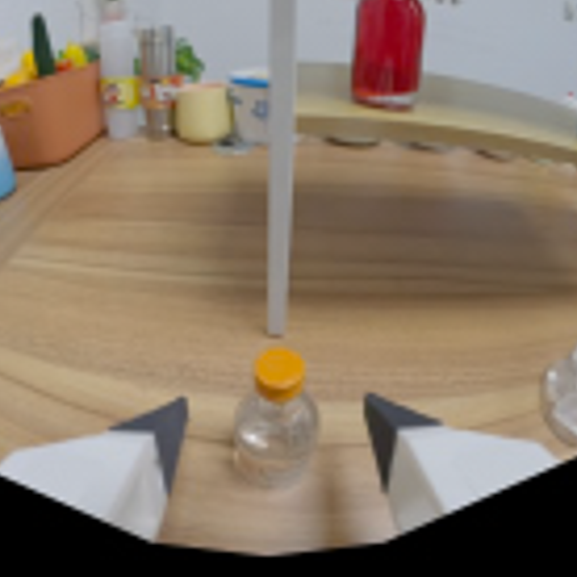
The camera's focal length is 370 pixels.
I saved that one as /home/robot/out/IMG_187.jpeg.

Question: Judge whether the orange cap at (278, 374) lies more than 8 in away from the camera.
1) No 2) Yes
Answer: 1)

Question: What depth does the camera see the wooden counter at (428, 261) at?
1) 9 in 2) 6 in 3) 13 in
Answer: 3)

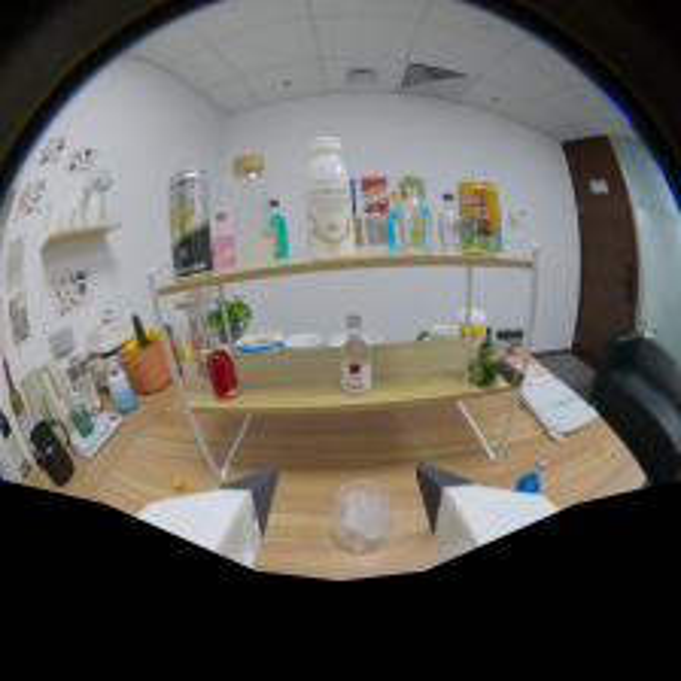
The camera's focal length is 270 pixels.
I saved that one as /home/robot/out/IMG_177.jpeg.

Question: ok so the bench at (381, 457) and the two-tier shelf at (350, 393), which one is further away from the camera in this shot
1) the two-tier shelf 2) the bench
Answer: 2)

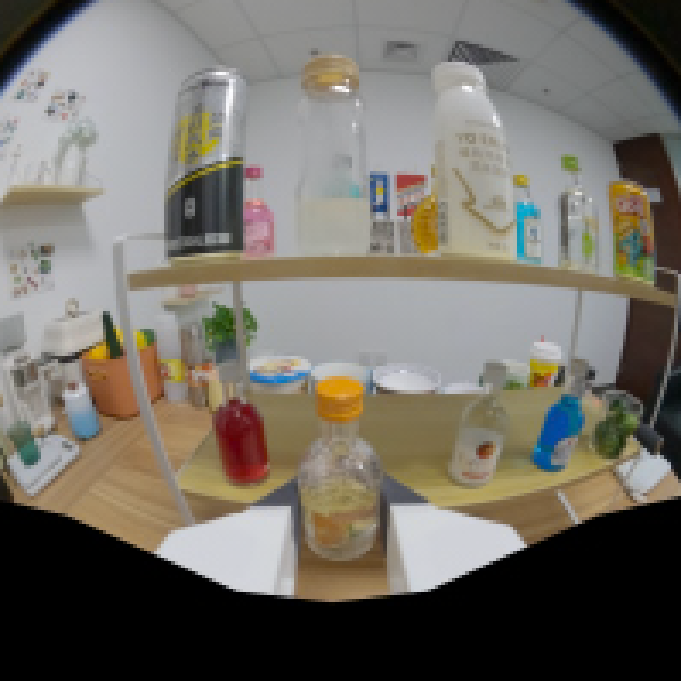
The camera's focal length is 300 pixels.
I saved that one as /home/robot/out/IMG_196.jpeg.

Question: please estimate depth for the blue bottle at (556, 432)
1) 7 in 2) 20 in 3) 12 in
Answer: 1)

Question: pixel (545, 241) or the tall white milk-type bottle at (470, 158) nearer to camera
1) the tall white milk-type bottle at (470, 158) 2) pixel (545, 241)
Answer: 1)

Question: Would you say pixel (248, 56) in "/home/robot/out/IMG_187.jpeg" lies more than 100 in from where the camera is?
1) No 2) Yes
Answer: 1)

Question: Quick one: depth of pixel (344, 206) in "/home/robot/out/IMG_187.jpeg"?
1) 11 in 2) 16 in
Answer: 2)

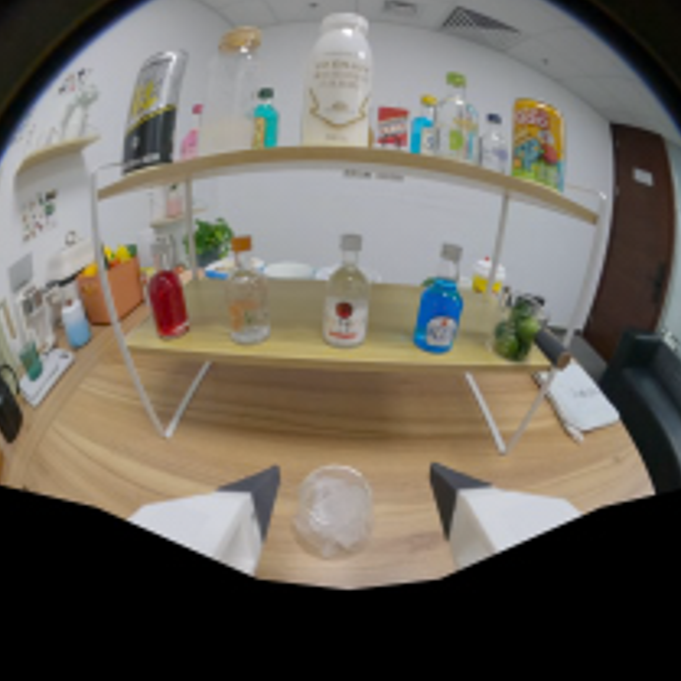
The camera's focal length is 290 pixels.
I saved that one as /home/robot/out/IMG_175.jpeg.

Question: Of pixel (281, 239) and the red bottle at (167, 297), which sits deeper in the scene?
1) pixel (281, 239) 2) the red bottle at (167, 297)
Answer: 1)

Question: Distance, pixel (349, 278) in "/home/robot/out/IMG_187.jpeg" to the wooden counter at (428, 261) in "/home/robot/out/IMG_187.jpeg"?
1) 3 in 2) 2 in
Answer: 1)

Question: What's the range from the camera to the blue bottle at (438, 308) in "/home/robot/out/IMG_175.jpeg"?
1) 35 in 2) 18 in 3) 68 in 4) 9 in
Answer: 4)

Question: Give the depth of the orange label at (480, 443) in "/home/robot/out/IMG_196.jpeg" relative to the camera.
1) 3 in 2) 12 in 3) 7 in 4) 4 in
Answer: 3)

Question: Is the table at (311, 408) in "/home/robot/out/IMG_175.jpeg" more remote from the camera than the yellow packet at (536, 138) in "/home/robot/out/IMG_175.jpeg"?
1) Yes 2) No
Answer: 1)

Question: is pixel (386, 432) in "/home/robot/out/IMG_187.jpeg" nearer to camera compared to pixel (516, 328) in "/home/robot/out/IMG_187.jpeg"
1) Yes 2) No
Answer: 1)

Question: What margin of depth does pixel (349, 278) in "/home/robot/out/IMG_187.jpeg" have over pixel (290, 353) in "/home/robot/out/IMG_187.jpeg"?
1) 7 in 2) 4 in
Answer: 1)

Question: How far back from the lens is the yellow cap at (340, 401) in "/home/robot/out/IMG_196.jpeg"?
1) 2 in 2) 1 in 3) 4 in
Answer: 3)

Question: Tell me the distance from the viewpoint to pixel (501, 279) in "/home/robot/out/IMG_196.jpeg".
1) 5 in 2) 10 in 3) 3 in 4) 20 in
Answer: 1)

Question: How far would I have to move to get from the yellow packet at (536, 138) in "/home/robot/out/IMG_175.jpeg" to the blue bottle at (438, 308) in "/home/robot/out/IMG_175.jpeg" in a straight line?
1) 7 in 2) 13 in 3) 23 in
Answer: 1)

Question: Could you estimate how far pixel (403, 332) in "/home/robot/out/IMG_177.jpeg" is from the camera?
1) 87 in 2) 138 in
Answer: 1)

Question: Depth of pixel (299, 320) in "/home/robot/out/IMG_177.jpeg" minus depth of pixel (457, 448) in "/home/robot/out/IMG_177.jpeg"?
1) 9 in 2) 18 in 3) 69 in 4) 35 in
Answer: 3)

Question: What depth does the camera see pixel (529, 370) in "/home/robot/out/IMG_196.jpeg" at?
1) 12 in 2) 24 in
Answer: 2)

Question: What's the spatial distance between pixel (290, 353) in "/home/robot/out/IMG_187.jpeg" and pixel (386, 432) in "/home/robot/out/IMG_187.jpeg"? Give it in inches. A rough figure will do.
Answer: 2 in

